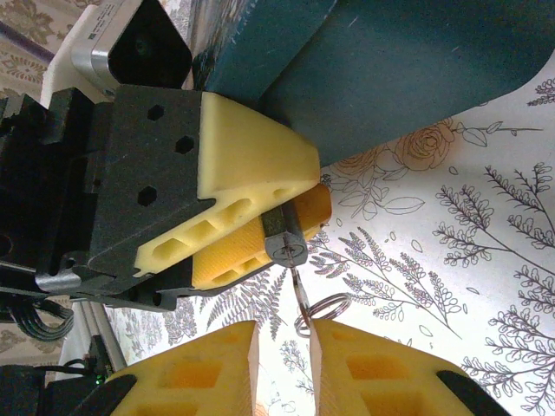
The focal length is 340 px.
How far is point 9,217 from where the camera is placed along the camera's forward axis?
9.3 cm

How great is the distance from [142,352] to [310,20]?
0.40 metres

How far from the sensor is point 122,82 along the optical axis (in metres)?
0.14

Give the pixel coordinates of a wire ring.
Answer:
(323,308)

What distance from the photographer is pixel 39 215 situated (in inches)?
3.88

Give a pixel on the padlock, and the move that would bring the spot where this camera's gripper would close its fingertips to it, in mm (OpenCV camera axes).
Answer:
(284,238), offset (0, -26, 7)

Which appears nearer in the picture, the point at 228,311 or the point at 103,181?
the point at 103,181

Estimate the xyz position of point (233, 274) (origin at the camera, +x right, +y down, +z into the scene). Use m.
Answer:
(-0.018, 0.026, 0.132)

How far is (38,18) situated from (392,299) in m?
0.67

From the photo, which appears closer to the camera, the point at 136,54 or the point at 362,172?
the point at 136,54

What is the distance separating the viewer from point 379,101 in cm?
9.0

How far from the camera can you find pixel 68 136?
10.5 centimetres

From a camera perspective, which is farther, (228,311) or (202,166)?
(228,311)

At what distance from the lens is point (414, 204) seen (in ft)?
0.52

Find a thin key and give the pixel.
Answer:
(296,284)

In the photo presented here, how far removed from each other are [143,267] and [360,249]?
11.6 cm

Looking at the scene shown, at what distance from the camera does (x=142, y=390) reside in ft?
0.20

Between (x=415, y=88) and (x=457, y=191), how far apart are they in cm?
7.8

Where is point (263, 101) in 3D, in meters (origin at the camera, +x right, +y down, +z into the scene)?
(-0.005, -0.030, 0.096)

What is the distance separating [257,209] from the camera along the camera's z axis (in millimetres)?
95
